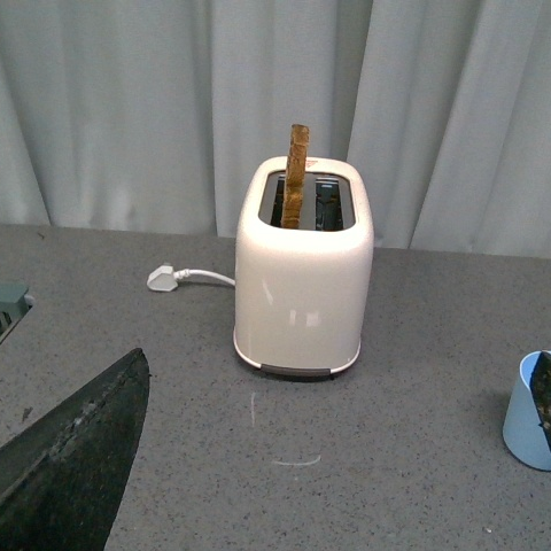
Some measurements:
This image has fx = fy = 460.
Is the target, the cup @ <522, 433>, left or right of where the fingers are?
right
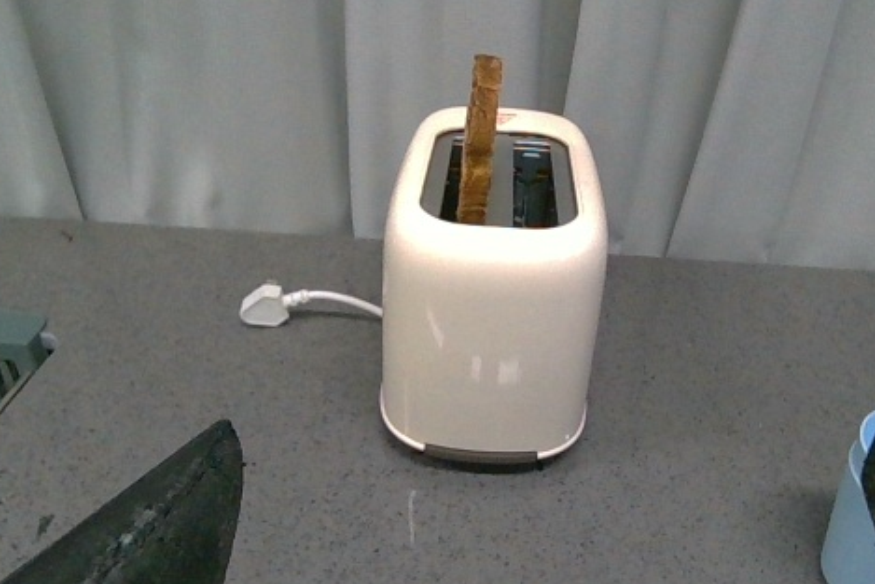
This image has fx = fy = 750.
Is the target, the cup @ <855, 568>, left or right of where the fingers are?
right
